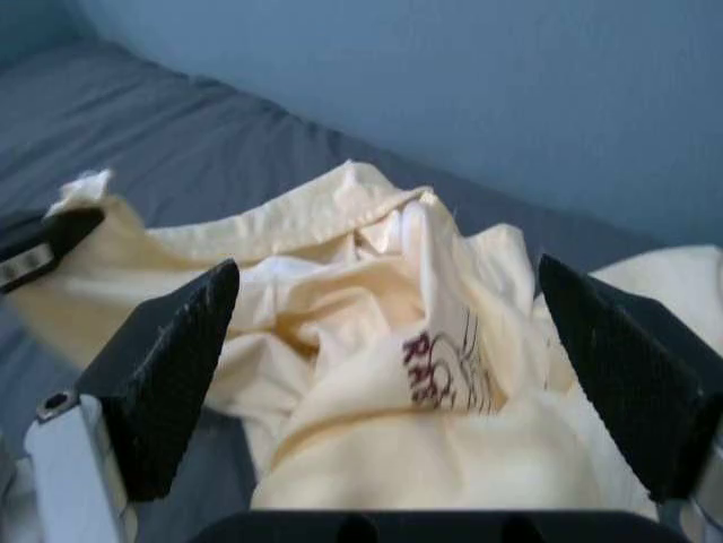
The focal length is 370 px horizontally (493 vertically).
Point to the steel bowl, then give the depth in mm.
Steel bowl not visible
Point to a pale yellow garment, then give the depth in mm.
column 373, row 442, 204 millimetres
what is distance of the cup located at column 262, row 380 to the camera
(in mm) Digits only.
Can't see any cup
